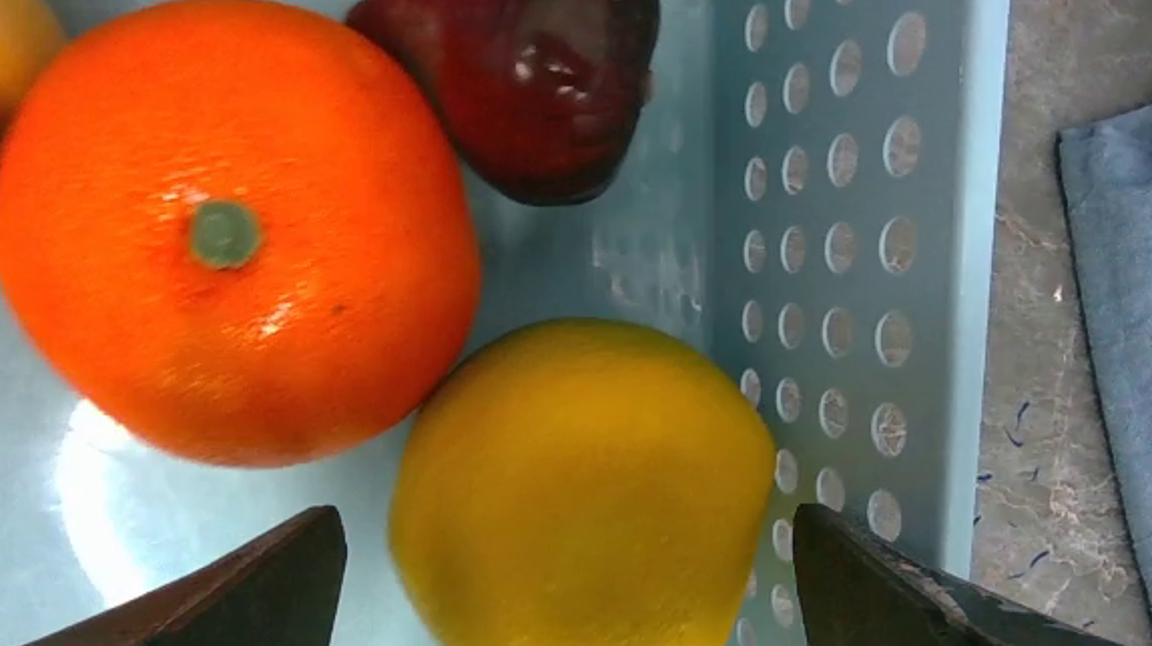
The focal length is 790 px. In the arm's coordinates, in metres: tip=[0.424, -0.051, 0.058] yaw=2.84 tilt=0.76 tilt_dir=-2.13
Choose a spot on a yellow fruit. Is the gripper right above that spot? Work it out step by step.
Yellow fruit: pixel (589, 468)
Where the gripper would land: (563, 522)
Offset right in the picture ≈ 0.000 m
Offset up in the picture ≈ 0.015 m
Picture right, in the arm's axes = (cos(yaw), sin(yaw)) = (cos(2.84), sin(2.84)) = (-0.955, 0.297)
Picture up, in the arm's axes = (-sin(yaw), cos(yaw)) = (-0.297, -0.955)
Move = offset right × picture right + offset up × picture up = 0.000 × (-0.955, 0.297) + 0.015 × (-0.297, -0.955) = (-0.004, -0.014) m
Goal = tip + move = (0.424, -0.051) + (-0.004, -0.014) = (0.420, -0.065) m
Length of the move = √((-0.004)² + (-0.014)²) = 0.015 m
Lined up (within 0.02 m)? 0.015 < 0.02, so yes
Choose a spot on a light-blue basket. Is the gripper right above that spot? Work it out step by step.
Light-blue basket: pixel (793, 221)
Where the gripper would land: (563, 522)
Offset right in the picture ≈ 0.047 m
Offset up in the picture ≈ 0.057 m
Picture right, in the arm's axes = (cos(yaw), sin(yaw)) = (cos(2.84), sin(2.84)) = (-0.955, 0.297)
Picture up, in the arm's axes = (-sin(yaw), cos(yaw)) = (-0.297, -0.955)
Move = offset right × picture right + offset up × picture up = 0.047 × (-0.955, 0.297) + 0.057 × (-0.297, -0.955) = (-0.062, -0.040) m
Goal = tip + move = (0.424, -0.051) + (-0.062, -0.040) = (0.362, -0.091) m
Length of the move = √((-0.062)² + (-0.040)²) = 0.074 m
Lined up (within 0.02 m)? 0.074 ≥ 0.02, so no
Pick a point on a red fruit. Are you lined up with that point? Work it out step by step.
Red fruit: pixel (526, 41)
Where the gripper would land: (563, 522)
Offset right in the picture ≈ -0.008 m
Offset up in the picture ≈ 0.081 m
Picture right, in the arm's axes = (cos(yaw), sin(yaw)) = (cos(2.84), sin(2.84)) = (-0.955, 0.297)
Picture up, in the arm's axes = (-sin(yaw), cos(yaw)) = (-0.297, -0.955)
Move = offset right × picture right + offset up × picture up = -0.008 × (-0.955, 0.297) + 0.081 × (-0.297, -0.955) = (-0.016, -0.080) m
Goal = tip + move = (0.424, -0.051) + (-0.016, -0.080) = (0.408, -0.131) m
Length of the move = √((-0.016)² + (-0.080)²) = 0.082 m
Lined up (within 0.02 m)? 0.082 ≥ 0.02, so no
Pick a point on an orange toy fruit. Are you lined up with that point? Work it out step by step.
Orange toy fruit: pixel (231, 231)
Where the gripper would land: (563, 522)
Offset right in the picture ≈ -0.051 m
Offset up in the picture ≈ 0.051 m
Picture right, in the arm's axes = (cos(yaw), sin(yaw)) = (cos(2.84), sin(2.84)) = (-0.955, 0.297)
Picture up, in the arm's axes = (-sin(yaw), cos(yaw)) = (-0.297, -0.955)
Move = offset right × picture right + offset up × picture up = -0.051 × (-0.955, 0.297) + 0.051 × (-0.297, -0.955) = (0.034, -0.064) m
Goal = tip + move = (0.424, -0.051) + (0.034, -0.064) = (0.458, -0.115) m
Length of the move = √(0.034² + (-0.064)²) = 0.072 m
Lined up (within 0.02 m)? 0.072 ≥ 0.02, so no
